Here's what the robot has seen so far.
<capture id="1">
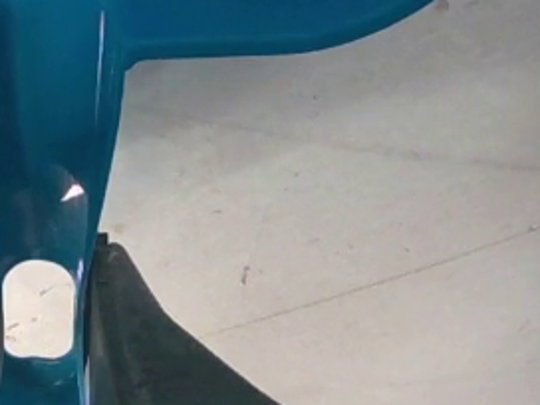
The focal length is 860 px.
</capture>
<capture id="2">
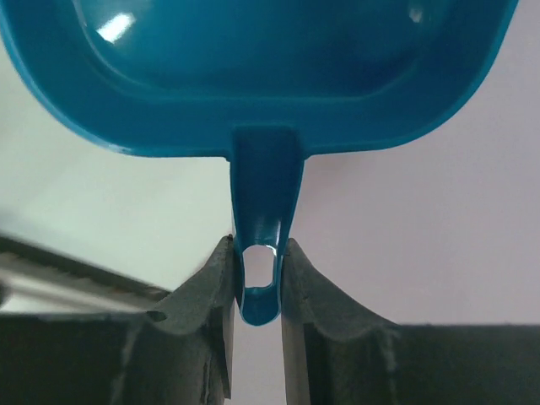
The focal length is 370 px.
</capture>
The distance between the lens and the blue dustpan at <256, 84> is 111 mm.
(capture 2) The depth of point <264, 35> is 104 mm.
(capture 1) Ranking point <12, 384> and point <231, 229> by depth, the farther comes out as point <231, 229>.
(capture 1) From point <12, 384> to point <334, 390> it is 132 mm.
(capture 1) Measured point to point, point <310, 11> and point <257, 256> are 88 mm apart.
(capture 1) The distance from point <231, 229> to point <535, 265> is 81 mm.
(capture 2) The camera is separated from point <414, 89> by 107 mm.
